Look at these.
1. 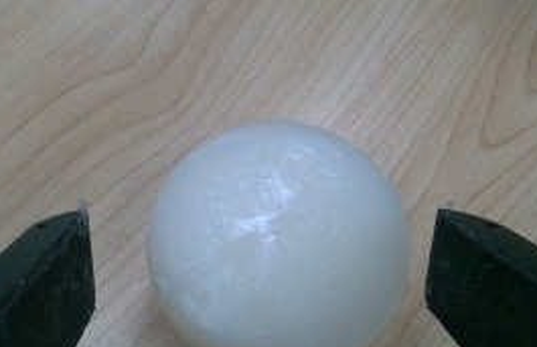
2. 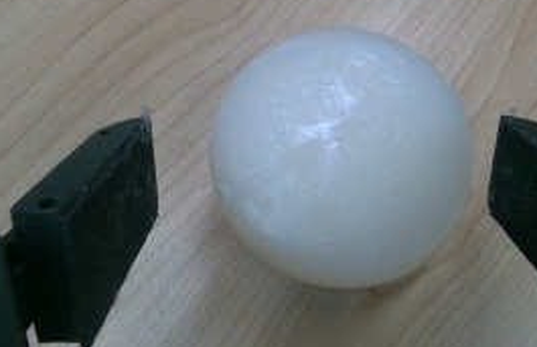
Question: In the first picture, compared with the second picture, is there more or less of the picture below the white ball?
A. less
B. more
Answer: A

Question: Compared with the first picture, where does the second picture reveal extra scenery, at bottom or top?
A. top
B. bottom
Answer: B

